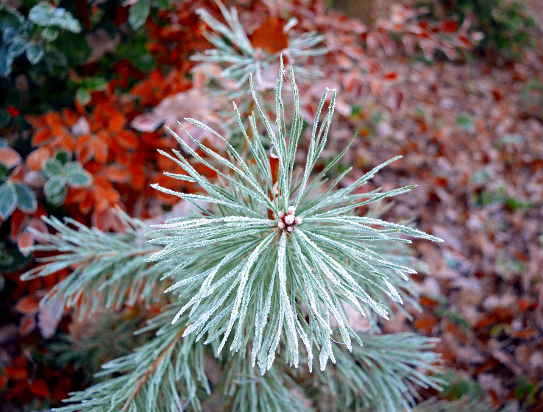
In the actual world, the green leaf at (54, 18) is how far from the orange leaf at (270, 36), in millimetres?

about 145 millimetres

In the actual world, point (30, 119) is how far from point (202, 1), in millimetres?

about 179 millimetres

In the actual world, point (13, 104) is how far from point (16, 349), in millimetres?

about 218 millimetres

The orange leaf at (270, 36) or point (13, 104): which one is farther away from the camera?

point (13, 104)

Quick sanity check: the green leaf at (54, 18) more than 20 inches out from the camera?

nope

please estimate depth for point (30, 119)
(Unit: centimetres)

about 35.0 centimetres

